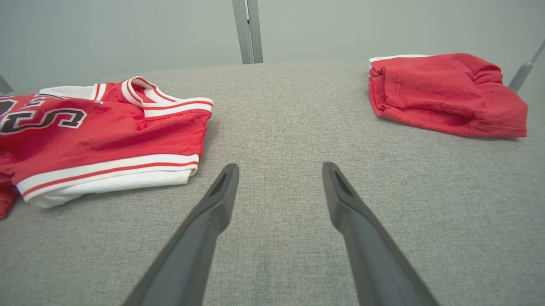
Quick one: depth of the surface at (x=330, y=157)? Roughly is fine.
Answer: Around 0.21 m
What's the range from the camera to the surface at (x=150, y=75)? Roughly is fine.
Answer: Around 0.41 m
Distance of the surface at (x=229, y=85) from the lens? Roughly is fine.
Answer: Around 0.34 m
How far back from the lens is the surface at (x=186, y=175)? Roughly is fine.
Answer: Around 0.19 m
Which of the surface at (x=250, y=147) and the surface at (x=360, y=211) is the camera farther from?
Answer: The surface at (x=250, y=147)
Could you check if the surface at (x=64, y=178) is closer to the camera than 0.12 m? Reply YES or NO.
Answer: NO
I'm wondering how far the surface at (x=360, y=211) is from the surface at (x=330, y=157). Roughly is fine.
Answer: Around 0.14 m
